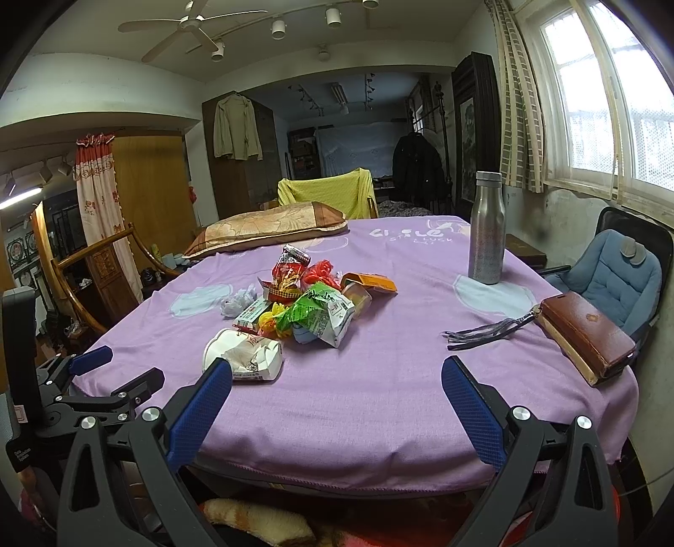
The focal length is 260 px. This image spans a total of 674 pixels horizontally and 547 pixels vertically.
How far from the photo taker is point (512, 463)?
0.045 m

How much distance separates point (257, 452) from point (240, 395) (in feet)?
0.259

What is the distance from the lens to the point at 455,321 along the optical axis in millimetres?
350

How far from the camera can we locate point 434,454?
17.7 centimetres

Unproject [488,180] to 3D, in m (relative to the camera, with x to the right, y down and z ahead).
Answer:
(0.269, -0.191, 0.381)

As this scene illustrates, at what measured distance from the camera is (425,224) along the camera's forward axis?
2.844ft

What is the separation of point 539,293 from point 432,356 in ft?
0.867

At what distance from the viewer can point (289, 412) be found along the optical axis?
0.773ft

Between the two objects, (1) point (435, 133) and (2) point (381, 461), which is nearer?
(2) point (381, 461)

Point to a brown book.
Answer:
(586, 333)

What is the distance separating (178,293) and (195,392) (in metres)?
0.604

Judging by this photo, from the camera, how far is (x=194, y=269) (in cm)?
71.1

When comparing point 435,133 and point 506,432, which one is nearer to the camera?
point 506,432

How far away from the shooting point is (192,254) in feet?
2.715

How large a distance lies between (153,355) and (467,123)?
236.7 cm

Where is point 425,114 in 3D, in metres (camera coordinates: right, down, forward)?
(1.191, -2.389, 2.857)

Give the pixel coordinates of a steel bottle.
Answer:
(487, 227)

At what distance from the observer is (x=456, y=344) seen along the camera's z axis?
30.8 cm

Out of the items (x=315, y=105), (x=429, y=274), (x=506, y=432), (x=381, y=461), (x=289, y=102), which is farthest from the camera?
(x=315, y=105)
